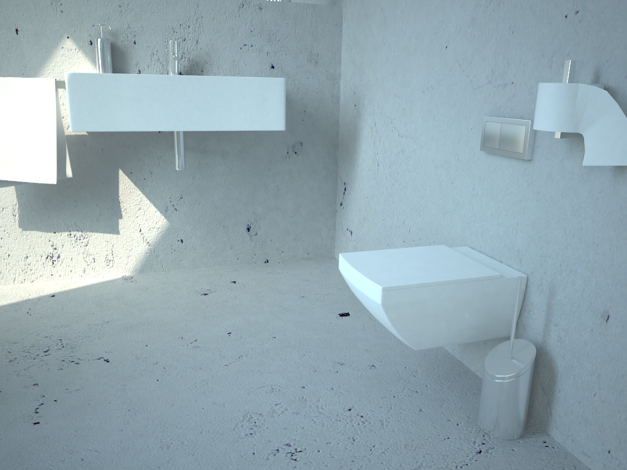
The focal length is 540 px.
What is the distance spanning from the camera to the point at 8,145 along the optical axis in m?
2.05

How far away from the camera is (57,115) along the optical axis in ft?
6.91

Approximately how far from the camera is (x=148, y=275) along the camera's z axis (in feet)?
8.28

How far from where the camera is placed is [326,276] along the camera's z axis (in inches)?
101

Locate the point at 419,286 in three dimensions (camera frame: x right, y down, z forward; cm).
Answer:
(26, 13, 135)

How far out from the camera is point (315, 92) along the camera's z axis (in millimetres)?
2588

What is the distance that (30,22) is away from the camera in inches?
84.5

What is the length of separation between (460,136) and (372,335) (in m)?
0.76

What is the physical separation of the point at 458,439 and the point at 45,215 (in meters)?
1.90

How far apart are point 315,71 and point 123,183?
1023 millimetres

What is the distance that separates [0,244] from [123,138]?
690 millimetres

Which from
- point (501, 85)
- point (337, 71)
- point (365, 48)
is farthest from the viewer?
point (337, 71)

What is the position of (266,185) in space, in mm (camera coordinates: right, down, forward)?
(-227, -239, 2629)

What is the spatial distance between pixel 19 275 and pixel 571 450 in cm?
221

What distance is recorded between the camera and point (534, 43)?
4.52 ft

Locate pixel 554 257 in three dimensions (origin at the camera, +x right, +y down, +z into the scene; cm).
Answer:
(60, 6, 136)

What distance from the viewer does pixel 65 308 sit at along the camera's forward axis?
2.14 m

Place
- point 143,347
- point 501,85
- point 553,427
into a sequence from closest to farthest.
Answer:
point 553,427
point 501,85
point 143,347

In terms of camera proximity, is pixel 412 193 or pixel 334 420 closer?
pixel 334 420

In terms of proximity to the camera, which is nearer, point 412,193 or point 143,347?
point 143,347

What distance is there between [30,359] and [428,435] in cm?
126

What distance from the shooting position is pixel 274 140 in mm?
2583
